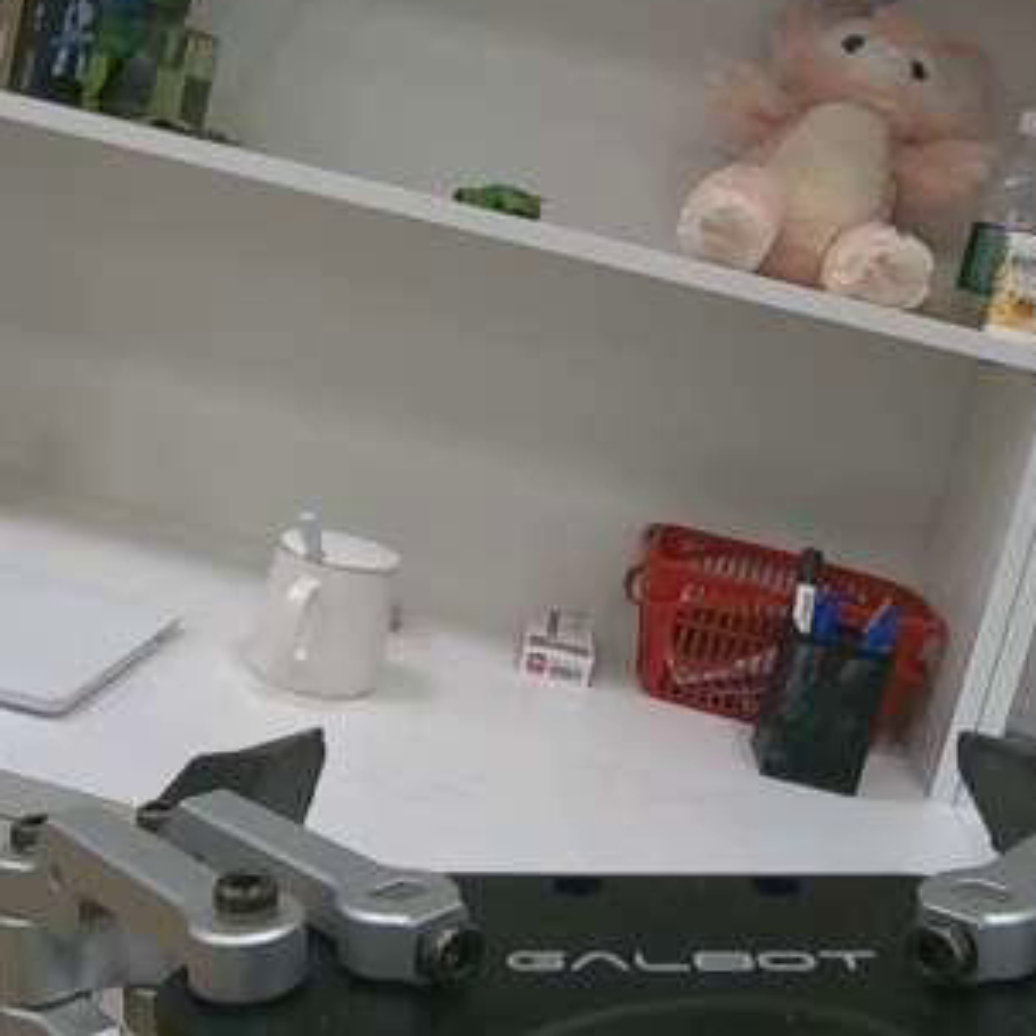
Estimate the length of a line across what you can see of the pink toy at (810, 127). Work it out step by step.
Actual size: about 22.3 cm
Edges: (714, 103), (986, 171)
Apparent size = sqrt((986 - 714)^2 + (171 - 103)^2) = 280 px
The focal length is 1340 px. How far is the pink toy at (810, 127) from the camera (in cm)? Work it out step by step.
Distance = focal length * actual size / apparent size = 1340 * 22.3 / 280 = 106.7 cm
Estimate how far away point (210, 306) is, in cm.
124.9
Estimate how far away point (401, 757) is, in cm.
84.8
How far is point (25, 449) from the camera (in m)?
1.279
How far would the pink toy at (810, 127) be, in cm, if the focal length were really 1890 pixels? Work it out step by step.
Distance = focal length * actual size / apparent size = 1890 * 22.3 / 280 = 150.5 cm
